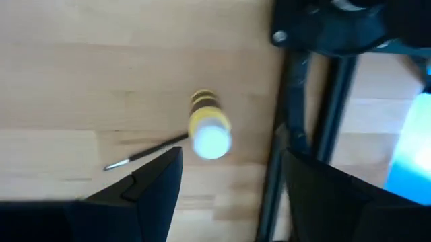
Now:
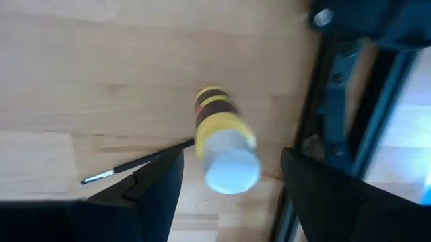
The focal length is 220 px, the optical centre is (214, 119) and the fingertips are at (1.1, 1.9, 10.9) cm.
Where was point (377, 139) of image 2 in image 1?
[336, 127]
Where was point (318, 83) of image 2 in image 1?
[283, 85]
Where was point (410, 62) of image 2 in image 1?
[352, 66]
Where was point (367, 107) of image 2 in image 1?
[325, 103]
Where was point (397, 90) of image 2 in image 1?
[346, 88]
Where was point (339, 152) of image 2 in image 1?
[298, 136]
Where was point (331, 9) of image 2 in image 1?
[284, 31]
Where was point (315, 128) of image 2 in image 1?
[283, 119]
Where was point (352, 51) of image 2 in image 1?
[303, 59]
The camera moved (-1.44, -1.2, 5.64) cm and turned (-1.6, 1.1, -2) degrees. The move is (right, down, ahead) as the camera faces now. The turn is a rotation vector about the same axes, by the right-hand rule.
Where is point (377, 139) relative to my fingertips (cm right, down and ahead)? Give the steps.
Same point in image 1: (336, 127)
Lens distortion: small
Without the rotation = (336, 127) rotated by (1.6, -1.1, 2) degrees = (330, 125)
Parallax in x = 330 − 377 = -47 px
Pixels from centre = 330 − 214 = 116 px
Depth = (focal length × move right − pixels from centre × move ahead) ÷ parallax = (220 × (-1.44) − 116 × 5.64) ÷ (-47) = (-316.8 − 654.24) ÷ (-47) = -971.04 ÷ (-47) = 20.7 cm
Right of the camera ≈ 15.6 cm
Down from the camera ≈ 1.9 cm
Offset = (right, down, depth) − fingertips = (15.6, 1.9, 20.7) − (1.1, 1.9, 10.9) = (14.5, 0.0, 9.8) cm
Between the fingers? no
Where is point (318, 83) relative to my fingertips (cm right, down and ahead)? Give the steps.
Same point in image 1: (283, 85)
Lens distortion: small
Without the rotation = (283, 85) rotated by (1.6, -1.1, 2) degrees = (280, 81)
Parallax in x = 280 − 318 = -38 px
Pixels from centre = 280 − 214 = 66 px
Depth = (focal length × move right − pixels from centre × move ahead) ÷ parallax = (220 × (-1.44) − 66 × 5.64) ÷ (-38) = (-316.8 − 372.24) ÷ (-38) = -689.04 ÷ (-38) = 18.1 cm
Right of the camera = (x − centre x) × depth ÷ focal length = (318 − 214) × 18.1 ÷ 220 = 8.6 cm
Down from the camera = (y − centre y) × depth ÷ focal length = (83 − 119) × 18.1 ÷ 220 = -3.0 cm
Offset = (right, down, depth) − fingertips = (8.6, -3.0, 18.1) − (1.1, 1.9, 10.9) = (7.5, -4.9, 7.2) cm
Between the fingers? no
